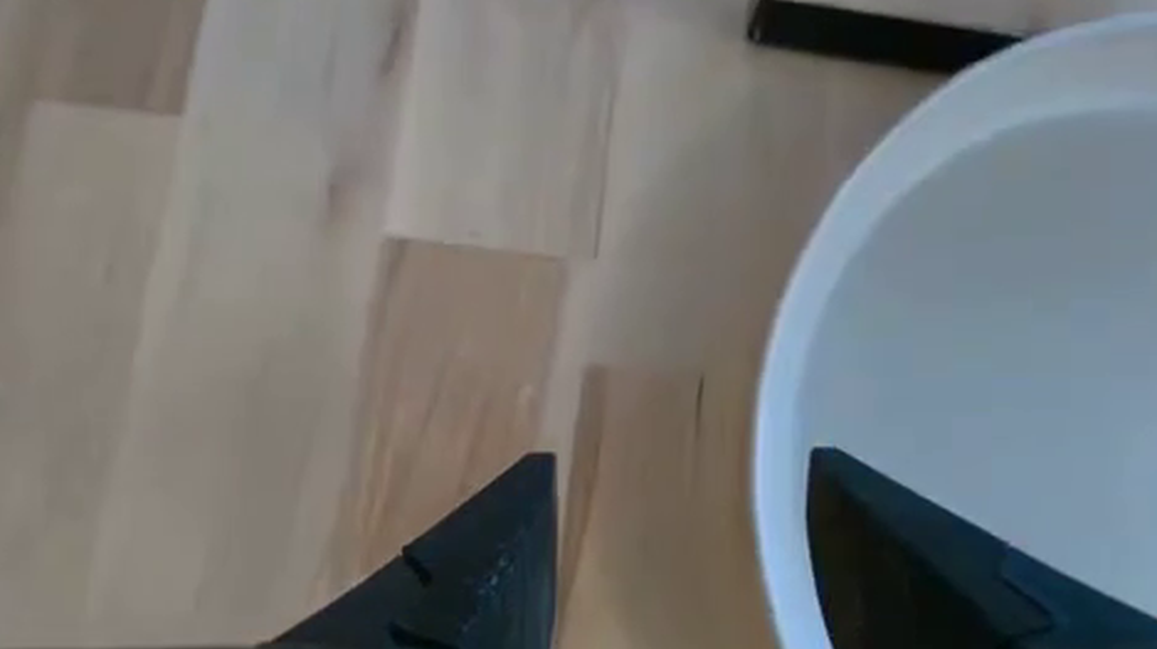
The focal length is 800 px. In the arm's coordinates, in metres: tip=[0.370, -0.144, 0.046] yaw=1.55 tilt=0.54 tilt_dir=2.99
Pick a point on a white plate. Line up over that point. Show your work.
White plate: pixel (1091, 349)
Where the gripper would land: (644, 488)
Offset right in the picture ≈ 0.097 m
Offset up in the picture ≈ 0.030 m
Picture right, in the arm's axes = (cos(yaw), sin(yaw)) = (cos(1.55), sin(1.55)) = (0.021, 1.000)
Picture up, in the arm's axes = (-sin(yaw), cos(yaw)) = (-1.000, 0.021)
Move = offset right × picture right + offset up × picture up = 0.097 × (0.021, 1.000) + 0.030 × (-1.000, 0.021) = (-0.028, 0.098) m
Target = tip + move = (0.370, -0.144) + (-0.028, 0.098) = (0.342, -0.046) m
Distance to move = √((-0.028)² + 0.098²) = 0.102 m
Already lined up (within 0.02 m)? 0.102 ≥ 0.02, so no
